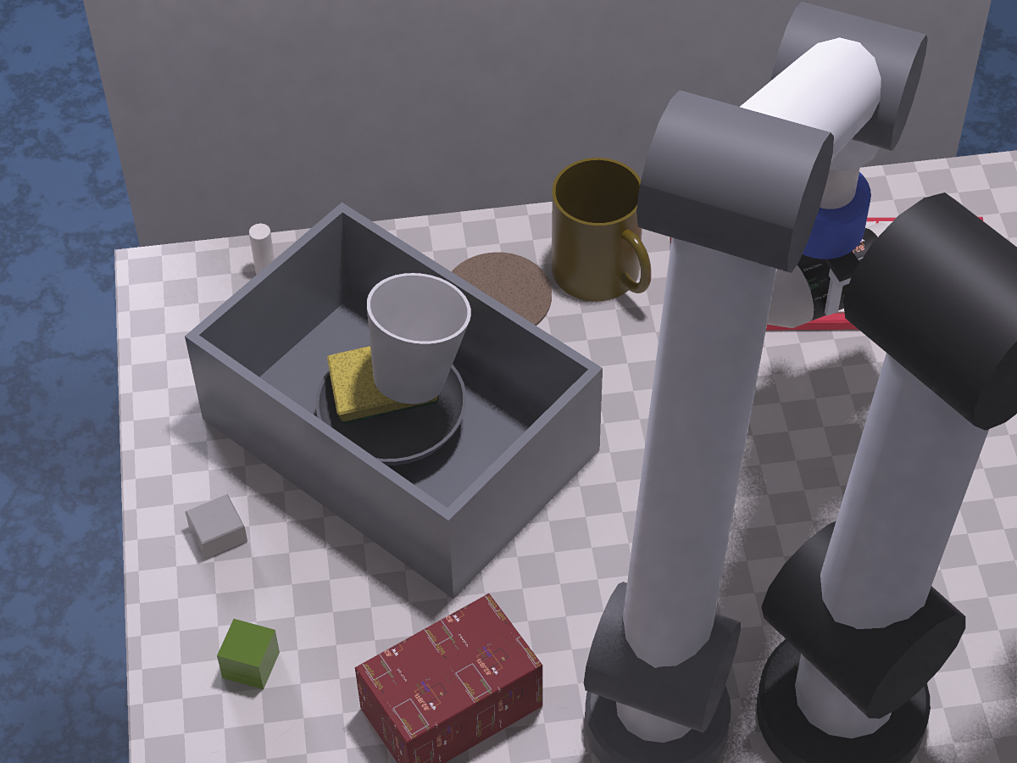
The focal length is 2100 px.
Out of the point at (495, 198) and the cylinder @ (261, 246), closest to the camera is the cylinder @ (261, 246).
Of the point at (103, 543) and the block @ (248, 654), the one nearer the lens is the block @ (248, 654).
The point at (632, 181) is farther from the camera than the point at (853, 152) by 0.34 m.
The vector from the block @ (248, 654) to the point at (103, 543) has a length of 1.24 m.
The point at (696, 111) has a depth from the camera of 1.26 m.
